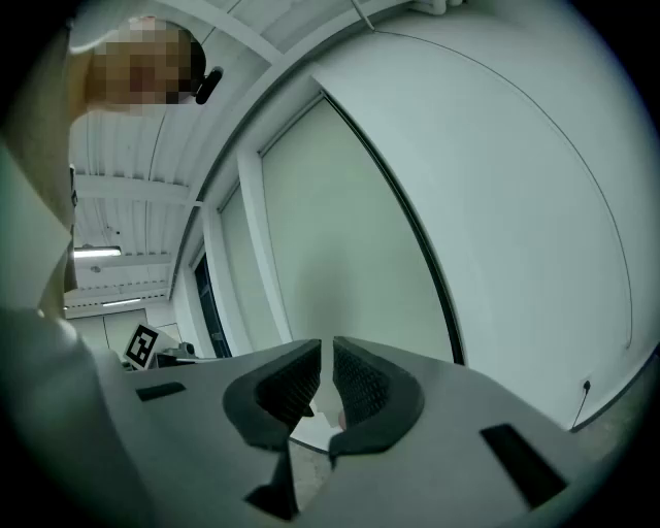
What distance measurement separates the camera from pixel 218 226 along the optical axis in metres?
1.586

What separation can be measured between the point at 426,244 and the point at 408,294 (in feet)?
0.690

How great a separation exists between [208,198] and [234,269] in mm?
901

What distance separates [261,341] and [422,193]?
154.8cm

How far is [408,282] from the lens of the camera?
0.586 metres

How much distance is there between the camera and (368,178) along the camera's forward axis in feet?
2.213

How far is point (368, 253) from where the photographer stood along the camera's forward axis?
0.673 m

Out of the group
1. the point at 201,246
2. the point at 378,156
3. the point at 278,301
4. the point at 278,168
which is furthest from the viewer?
the point at 201,246

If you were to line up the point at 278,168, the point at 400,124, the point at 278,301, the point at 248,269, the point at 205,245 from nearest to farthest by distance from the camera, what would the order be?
1. the point at 400,124
2. the point at 278,301
3. the point at 278,168
4. the point at 248,269
5. the point at 205,245

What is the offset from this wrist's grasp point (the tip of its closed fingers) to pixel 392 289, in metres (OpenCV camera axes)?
(0.279, 0.061, 0.511)

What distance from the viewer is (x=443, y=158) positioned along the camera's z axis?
402 millimetres

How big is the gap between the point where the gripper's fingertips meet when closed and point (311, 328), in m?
0.790

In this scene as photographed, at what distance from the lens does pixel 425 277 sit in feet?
1.814

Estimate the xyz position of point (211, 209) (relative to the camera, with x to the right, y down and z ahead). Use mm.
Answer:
(-1391, -630, 1587)

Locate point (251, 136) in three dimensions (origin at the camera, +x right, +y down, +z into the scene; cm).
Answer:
(-63.2, -104.5, 101.7)

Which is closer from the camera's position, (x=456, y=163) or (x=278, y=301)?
(x=456, y=163)

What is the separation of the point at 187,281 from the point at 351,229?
3275 mm

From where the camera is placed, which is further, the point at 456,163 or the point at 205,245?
the point at 205,245

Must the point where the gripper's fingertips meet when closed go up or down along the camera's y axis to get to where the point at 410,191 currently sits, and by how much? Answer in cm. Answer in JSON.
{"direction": "up", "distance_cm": 29.9}

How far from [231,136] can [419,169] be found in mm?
1622

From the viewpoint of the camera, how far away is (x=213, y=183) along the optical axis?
4.450 feet

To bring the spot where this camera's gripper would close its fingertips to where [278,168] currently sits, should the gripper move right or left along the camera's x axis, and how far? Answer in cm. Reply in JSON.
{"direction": "left", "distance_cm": 34.2}

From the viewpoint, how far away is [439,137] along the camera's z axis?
0.396 metres

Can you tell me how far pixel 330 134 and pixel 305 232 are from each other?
0.631m

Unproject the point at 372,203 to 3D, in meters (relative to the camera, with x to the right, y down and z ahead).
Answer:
(0.206, -0.263, 0.666)

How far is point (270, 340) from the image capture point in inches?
46.48

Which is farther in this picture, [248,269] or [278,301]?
[248,269]
